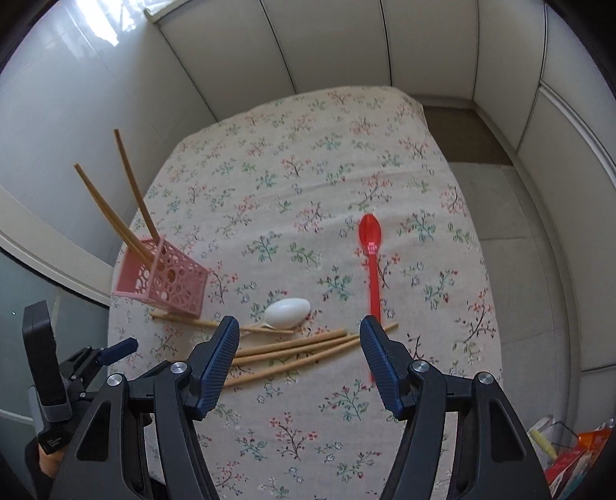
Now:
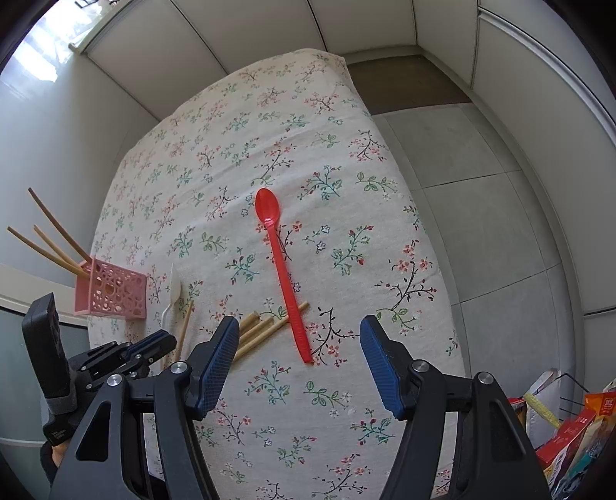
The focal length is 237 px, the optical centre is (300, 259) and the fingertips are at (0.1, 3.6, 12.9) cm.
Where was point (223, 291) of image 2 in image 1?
[312, 306]
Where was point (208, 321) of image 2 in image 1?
[288, 332]
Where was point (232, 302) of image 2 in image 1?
[321, 317]
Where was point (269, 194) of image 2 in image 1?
[375, 223]
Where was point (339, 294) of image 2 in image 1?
[427, 324]
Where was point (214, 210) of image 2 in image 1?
[306, 222]
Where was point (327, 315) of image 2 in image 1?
[414, 341]
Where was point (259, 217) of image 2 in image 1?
[361, 242]
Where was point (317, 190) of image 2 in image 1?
[415, 230]
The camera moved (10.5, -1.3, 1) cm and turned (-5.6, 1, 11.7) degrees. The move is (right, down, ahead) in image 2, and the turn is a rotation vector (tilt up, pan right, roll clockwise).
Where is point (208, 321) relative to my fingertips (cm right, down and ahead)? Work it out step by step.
Same point in image 1: (288, 332)
Lens distortion: too large to triangulate
Depth ~ 25.6 cm
Right of the camera ~ -10.9 cm
Down from the camera ~ 7.2 cm
Offset = (right, down, depth) - fingertips = (-10.9, 7.2, 25.6) - (0.1, 3.6, 12.9) = (-11.0, 3.6, 12.7) cm
Between the fingers? no
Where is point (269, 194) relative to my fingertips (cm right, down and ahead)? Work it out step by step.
Same point in image 1: (375, 223)
Lens distortion: small
Corrected for the turn = (375, 223) rotated by (5.6, -1, -11.7) degrees = (361, 185)
Parallax in x = 361 - 269 = 92 px
Pixels from centre = 361 - 300 = 61 px
Depth = (focal length * move right - pixels from centre * move ahead) / parallax = (237 * 10.5 - 61 * 1) / 92 = (2488.5 - 61) / 92 = 2427.5 / 92 = 26.4 cm
Right of the camera ~ -3.6 cm
Down from the camera ~ -7.5 cm
Offset = (right, down, depth) - fingertips = (-3.6, -7.5, 26.4) - (0.1, 3.6, 12.9) = (-3.7, -11.1, 13.5) cm
Between the fingers? no
